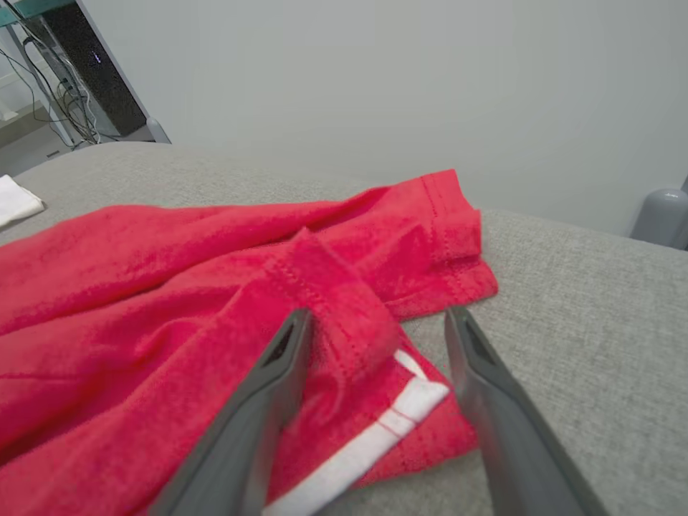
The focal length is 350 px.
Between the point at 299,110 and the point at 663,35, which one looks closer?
the point at 663,35

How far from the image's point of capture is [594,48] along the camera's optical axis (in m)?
0.258

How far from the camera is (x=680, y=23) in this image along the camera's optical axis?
217mm

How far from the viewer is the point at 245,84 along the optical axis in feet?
1.759

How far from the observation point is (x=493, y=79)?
0.320 meters

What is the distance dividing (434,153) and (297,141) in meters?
0.229

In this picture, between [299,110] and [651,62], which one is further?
[299,110]

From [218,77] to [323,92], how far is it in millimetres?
209

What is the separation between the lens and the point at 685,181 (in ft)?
0.906

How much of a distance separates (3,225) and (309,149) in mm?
362

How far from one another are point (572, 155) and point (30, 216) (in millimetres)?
473

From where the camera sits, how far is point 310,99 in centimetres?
47.8

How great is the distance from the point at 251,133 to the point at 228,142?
0.079m

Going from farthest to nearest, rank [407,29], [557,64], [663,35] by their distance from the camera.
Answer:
[407,29], [557,64], [663,35]

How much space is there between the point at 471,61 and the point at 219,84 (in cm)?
41.1

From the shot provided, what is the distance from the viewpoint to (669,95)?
24.6 cm

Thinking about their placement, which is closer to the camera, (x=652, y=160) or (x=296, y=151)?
(x=652, y=160)

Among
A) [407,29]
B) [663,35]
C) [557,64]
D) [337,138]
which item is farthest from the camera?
[337,138]

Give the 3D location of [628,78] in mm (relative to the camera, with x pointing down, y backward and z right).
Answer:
(-142, -255, 224)

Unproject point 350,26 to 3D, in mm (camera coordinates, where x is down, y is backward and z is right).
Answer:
(-248, -376, 7)

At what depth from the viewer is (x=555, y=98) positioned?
0.976 ft

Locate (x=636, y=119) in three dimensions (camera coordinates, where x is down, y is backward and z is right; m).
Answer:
(-0.115, -0.269, 0.242)

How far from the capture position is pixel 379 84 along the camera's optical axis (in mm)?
399
